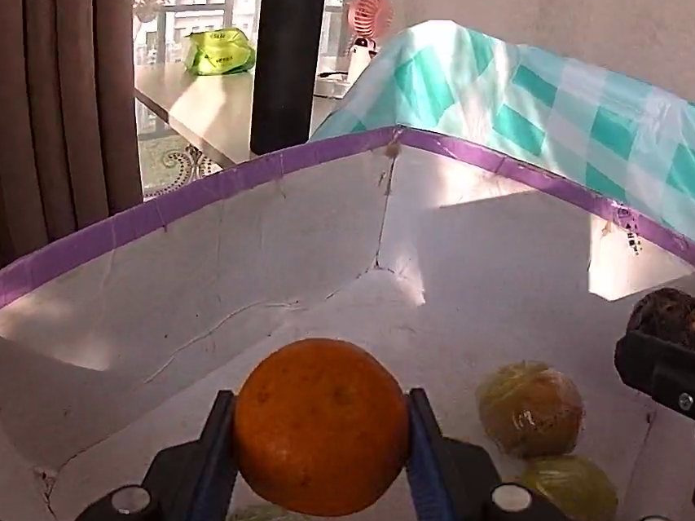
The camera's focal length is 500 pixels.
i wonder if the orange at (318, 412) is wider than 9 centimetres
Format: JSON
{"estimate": false}
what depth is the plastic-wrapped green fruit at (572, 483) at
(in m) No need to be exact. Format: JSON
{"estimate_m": 0.21}
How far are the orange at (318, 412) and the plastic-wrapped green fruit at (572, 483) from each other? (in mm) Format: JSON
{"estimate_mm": 177}
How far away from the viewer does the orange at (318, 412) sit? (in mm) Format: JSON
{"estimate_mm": 101}
